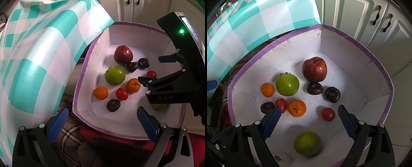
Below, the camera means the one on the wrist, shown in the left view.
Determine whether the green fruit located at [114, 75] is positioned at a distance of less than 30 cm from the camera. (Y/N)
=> Y
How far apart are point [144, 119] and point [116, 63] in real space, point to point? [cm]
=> 25.0 cm
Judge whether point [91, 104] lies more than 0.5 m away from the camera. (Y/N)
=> N
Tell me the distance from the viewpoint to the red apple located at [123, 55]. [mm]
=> 245 mm
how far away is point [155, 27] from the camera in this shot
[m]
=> 0.197 m
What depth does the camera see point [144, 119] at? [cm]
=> 8.1 cm
